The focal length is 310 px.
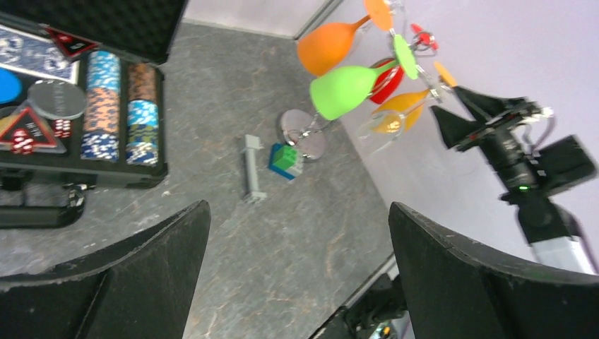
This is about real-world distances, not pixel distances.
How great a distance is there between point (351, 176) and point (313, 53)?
1.232 ft

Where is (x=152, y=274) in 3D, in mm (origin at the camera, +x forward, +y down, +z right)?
(91, 31, -46)

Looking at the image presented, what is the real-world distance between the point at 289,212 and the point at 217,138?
0.686 ft

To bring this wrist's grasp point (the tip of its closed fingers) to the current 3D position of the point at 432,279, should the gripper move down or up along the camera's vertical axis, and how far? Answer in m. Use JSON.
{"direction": "down", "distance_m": 0.017}

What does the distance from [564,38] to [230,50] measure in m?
0.721

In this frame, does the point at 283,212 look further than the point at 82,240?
Yes

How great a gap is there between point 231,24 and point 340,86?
0.433m

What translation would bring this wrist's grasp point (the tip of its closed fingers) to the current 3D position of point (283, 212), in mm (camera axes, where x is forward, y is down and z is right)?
(483, 69, -41)

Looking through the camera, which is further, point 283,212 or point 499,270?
point 283,212

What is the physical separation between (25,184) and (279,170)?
0.410m

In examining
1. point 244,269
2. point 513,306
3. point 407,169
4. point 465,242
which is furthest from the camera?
point 407,169

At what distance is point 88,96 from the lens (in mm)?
413

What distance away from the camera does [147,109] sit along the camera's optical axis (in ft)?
1.484

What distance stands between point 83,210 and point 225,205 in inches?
8.49

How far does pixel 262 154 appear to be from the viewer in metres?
0.662

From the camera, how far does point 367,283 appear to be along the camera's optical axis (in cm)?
70.7

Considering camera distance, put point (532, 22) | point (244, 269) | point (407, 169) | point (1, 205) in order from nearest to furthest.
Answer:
1. point (1, 205)
2. point (244, 269)
3. point (532, 22)
4. point (407, 169)

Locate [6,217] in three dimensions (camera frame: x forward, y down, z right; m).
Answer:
(0.338, 0.052, -0.333)

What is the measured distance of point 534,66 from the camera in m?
0.655

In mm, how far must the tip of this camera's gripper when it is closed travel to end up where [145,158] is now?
352

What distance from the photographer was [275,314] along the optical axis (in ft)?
1.713

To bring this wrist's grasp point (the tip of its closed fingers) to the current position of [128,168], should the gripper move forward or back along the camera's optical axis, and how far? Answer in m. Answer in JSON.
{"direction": "forward", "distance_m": 0.264}

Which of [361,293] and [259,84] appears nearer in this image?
[361,293]

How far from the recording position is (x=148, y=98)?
0.463 meters

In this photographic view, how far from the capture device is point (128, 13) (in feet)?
1.476

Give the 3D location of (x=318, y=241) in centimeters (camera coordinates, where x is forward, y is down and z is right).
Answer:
(66.1, 15.3, 3.0)

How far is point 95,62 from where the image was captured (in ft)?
1.426
